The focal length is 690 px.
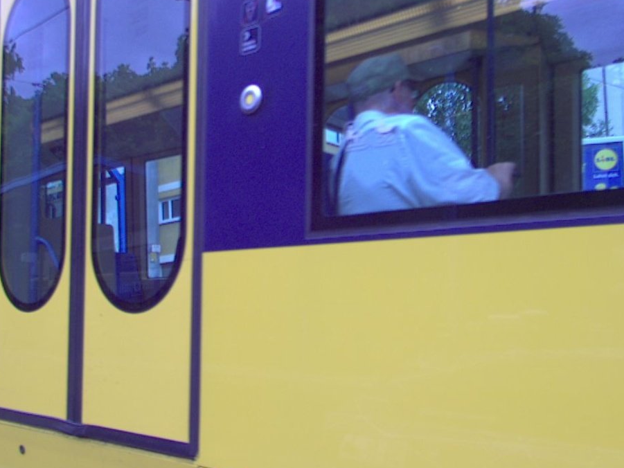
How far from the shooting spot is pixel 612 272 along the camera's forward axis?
1.56m

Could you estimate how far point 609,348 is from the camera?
5.12ft

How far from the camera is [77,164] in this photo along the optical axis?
2.79 metres

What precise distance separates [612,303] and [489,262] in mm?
274

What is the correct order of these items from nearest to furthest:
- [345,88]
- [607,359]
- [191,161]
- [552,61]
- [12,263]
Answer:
[607,359] < [552,61] < [345,88] < [191,161] < [12,263]

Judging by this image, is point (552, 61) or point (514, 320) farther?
point (514, 320)

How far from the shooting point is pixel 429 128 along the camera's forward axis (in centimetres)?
194

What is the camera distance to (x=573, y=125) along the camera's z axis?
167cm

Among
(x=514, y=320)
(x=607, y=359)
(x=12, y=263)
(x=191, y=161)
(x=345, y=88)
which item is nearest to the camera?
(x=607, y=359)

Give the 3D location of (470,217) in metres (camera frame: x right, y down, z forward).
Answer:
(0.39, -0.04, 1.75)

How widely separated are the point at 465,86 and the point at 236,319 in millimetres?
964

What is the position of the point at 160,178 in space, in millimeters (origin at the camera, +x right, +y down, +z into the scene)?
(-492, -174, 2227)

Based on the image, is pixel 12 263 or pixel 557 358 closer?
pixel 557 358

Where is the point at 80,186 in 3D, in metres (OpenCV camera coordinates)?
(-0.94, -0.19, 2.76)

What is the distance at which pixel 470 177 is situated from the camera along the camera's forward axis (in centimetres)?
178

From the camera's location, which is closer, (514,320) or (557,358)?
(557,358)

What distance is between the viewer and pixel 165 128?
7.41ft

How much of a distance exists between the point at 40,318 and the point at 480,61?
2053 mm

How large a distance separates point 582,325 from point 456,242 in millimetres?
336

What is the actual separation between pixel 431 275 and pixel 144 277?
96 centimetres

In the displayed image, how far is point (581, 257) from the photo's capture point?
1.59m

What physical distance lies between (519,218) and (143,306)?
1.36 meters

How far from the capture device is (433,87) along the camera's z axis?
186 centimetres
